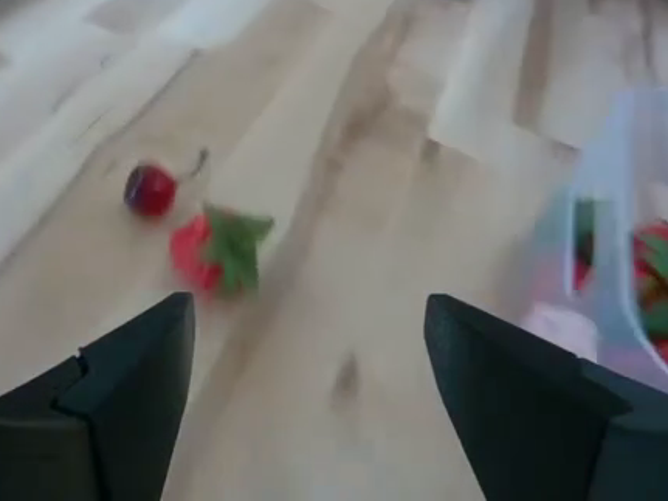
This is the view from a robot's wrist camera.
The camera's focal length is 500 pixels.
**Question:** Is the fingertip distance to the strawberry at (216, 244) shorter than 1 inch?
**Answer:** No

